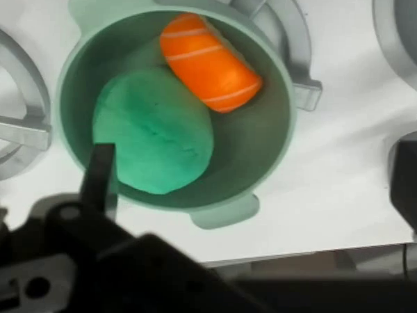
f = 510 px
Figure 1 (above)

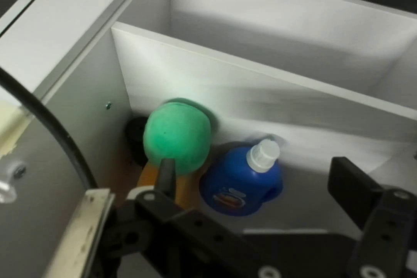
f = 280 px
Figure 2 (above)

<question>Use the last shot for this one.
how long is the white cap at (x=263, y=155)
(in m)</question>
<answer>approx. 0.034 metres</answer>
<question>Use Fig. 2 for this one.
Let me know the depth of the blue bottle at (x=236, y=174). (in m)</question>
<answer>approx. 0.271 metres</answer>
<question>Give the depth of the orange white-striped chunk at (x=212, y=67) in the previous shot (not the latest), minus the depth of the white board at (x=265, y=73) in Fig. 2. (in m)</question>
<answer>0.045 metres</answer>
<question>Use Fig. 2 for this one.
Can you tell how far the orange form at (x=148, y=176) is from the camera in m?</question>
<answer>approx. 0.279 metres</answer>
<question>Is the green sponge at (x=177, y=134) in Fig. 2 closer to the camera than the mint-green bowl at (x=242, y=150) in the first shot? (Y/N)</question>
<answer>Y</answer>
